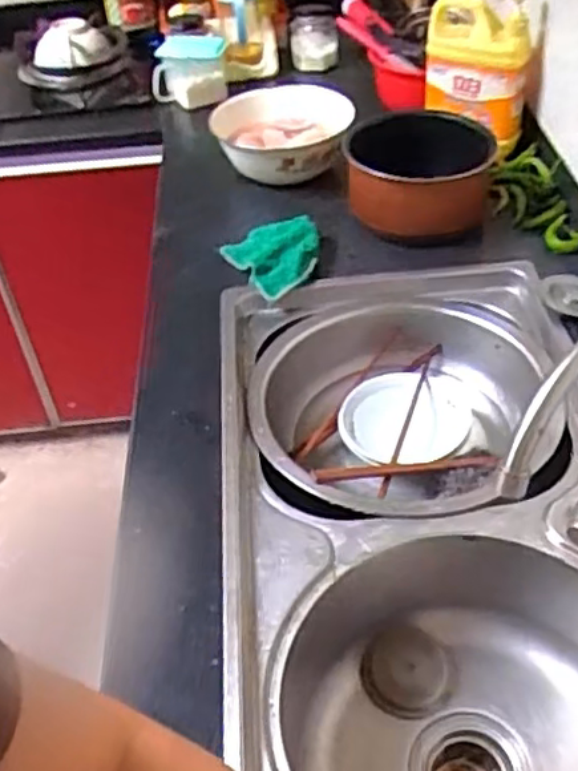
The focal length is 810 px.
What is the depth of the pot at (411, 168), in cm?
113.1
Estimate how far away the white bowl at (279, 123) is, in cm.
126.9
